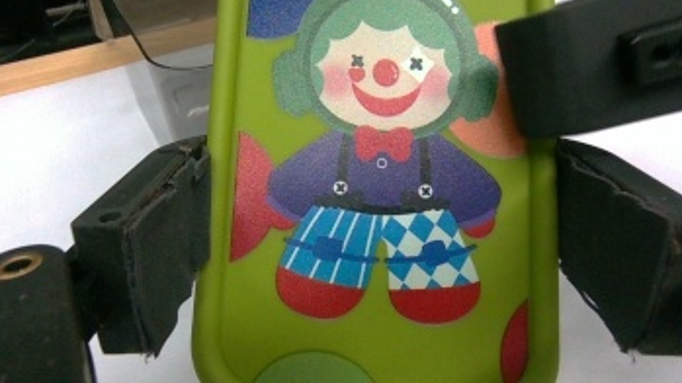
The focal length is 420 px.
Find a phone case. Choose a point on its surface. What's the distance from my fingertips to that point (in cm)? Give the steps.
Where the fingertips would meet: at (374, 173), depth ≈ 11.2 cm
Phone case: at (378, 278), depth ≈ 8.0 cm
Ahead = object depth − fingertip depth = 8.0 − 11.2 = -3.2 cm
Right of the fingertips ≈ -0.2 cm
Down from the fingertips ≈ 1.8 cm
Straight-line distance = √(ahead² + right² + down²) = √((-3.2)² + (-0.2)² + 1.8²) = 3.7 cm
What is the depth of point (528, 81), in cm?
7.5
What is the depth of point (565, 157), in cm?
8.0
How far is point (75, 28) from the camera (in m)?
1.63
